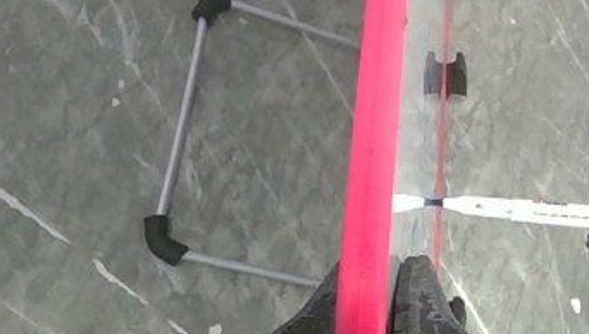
Tell me how much more distant pixel (x=469, y=167) is than pixel (x=147, y=166).
0.095 m
Can you see whether pixel (x=90, y=64) or pixel (x=329, y=37) is farther from the camera?
Pixel (x=329, y=37)
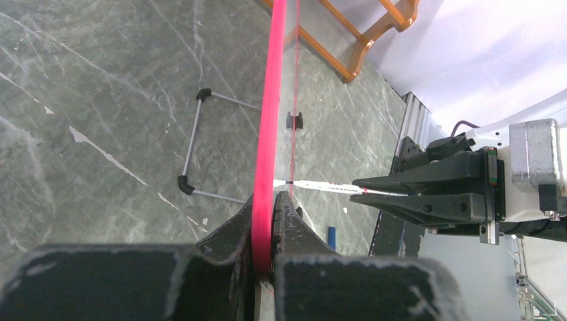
Tell me how much more distant pixel (x=311, y=49) is than pixel (x=180, y=110).
0.223 m
Can you see whether pixel (x=83, y=177) or pixel (x=149, y=120) is farther from the camera?
Pixel (x=149, y=120)
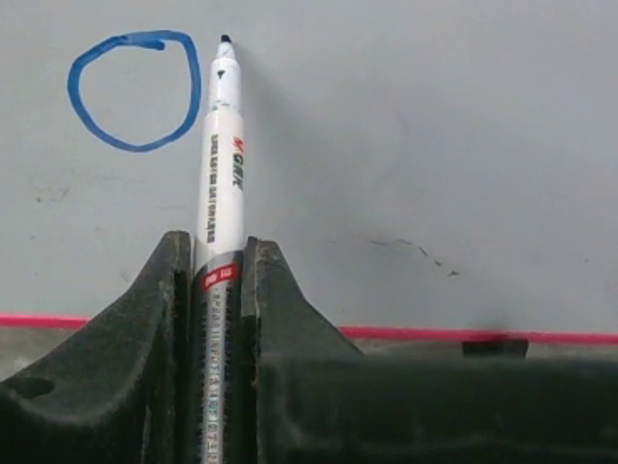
Tell me how much more distant pixel (x=37, y=285) is than pixel (x=354, y=36).
0.050 m
Can you see whether pixel (x=590, y=263) or pixel (x=409, y=119) is farther from the camera?
Pixel (x=590, y=263)
